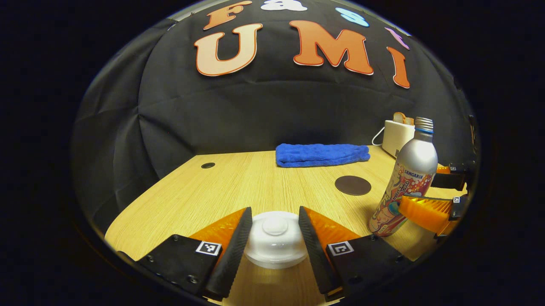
(1) Give me the direct distance from the blue towel at x=322, y=154 to the white lid at x=275, y=238. (Unit: cm)
Solution: 39.1 centimeters
(2) Give me the depth of the white lid at x=275, y=238. (Unit: cm)
Solution: 11.2 centimeters
(3) Let me know the depth of the point at x=310, y=240. (Unit: cm)
Solution: 8.6 centimeters
